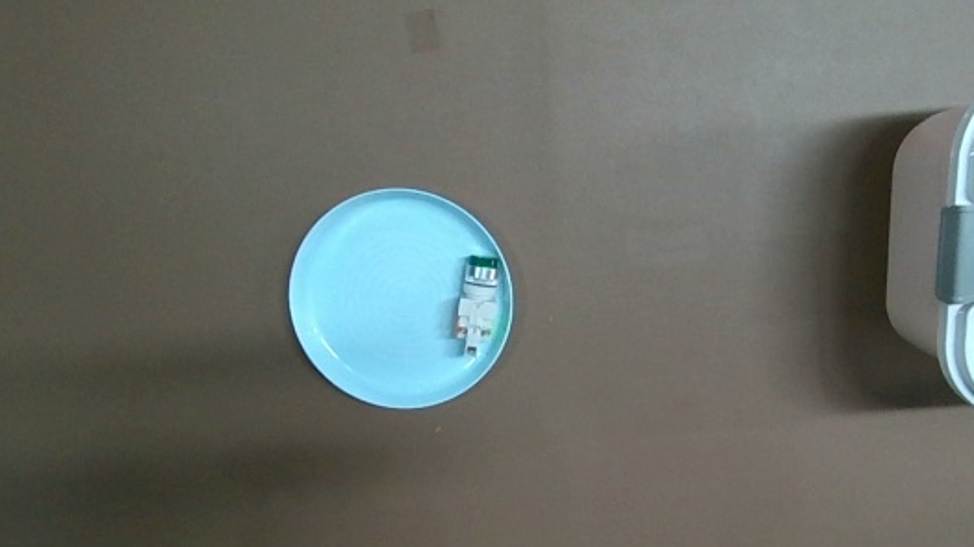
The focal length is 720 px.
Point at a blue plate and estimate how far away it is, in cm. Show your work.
Location: (381, 260)
Edges: (290, 298), (512, 298)
Apparent span = 512 − 290 = 222 px
True span ≈ 18.5 cm
Depth = focal length × true span ÷ apparent span = 720 × 18.5 ÷ 222 = 60.0 cm
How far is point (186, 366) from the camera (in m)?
0.618
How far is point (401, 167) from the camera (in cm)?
58.6
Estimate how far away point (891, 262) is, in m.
0.601
